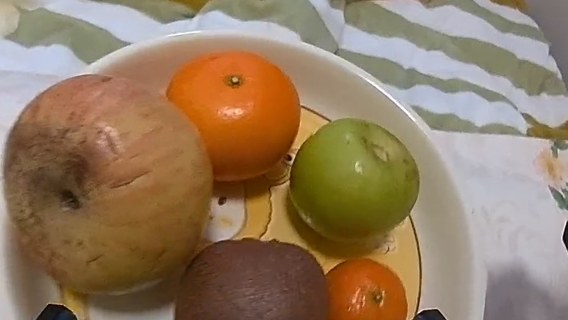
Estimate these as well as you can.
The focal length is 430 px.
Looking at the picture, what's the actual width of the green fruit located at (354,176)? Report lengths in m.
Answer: It measures about 0.050 metres.
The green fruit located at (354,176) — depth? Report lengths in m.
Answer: It's 0.153 metres away.
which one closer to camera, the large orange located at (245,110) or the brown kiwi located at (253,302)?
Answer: That would be the brown kiwi.
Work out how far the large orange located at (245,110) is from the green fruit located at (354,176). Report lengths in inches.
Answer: The distance is about 1.9 inches.
